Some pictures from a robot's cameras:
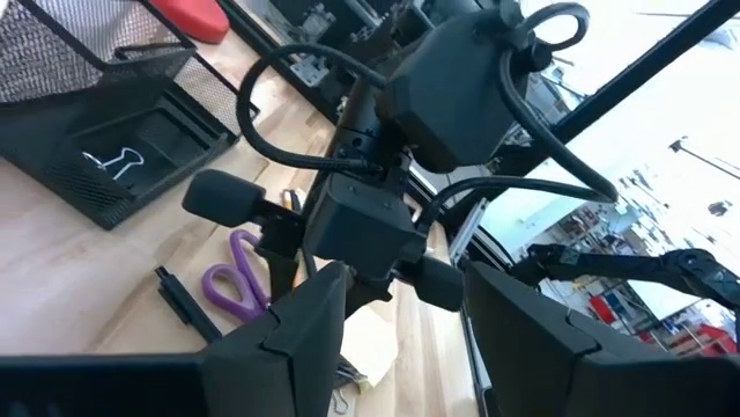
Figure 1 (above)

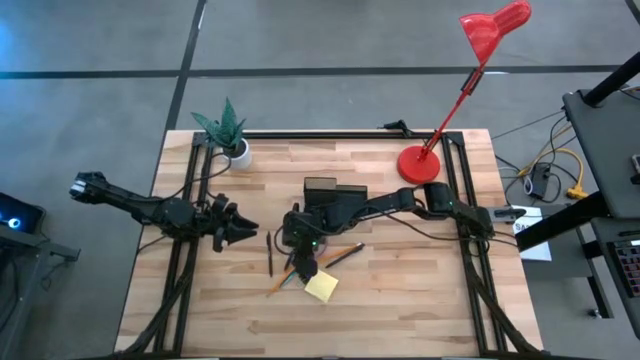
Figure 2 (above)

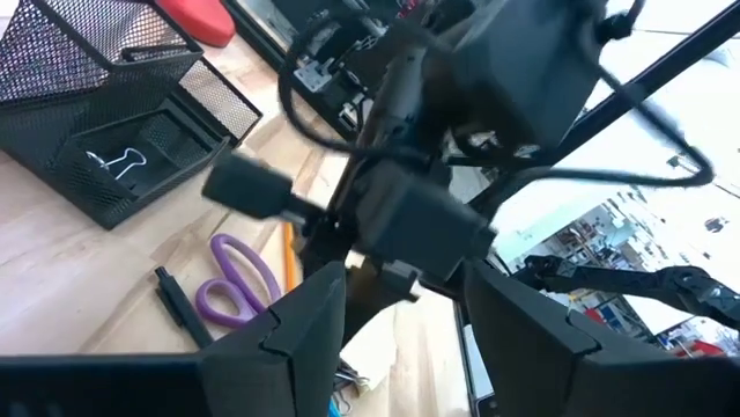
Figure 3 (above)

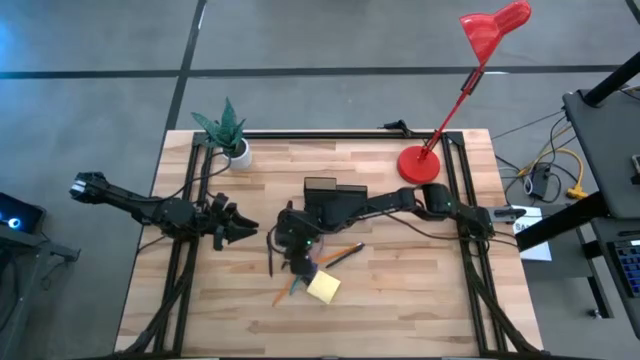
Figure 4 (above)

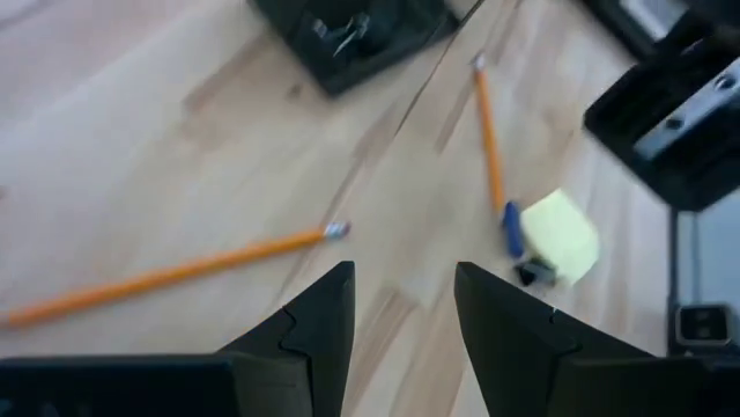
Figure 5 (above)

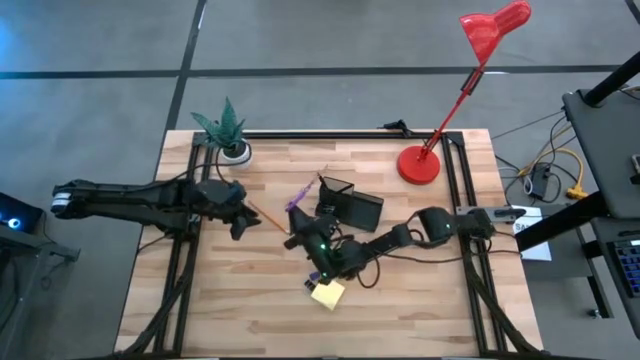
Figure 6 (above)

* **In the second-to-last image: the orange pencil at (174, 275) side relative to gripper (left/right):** Left.
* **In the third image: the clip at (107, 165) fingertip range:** 26.3 cm.
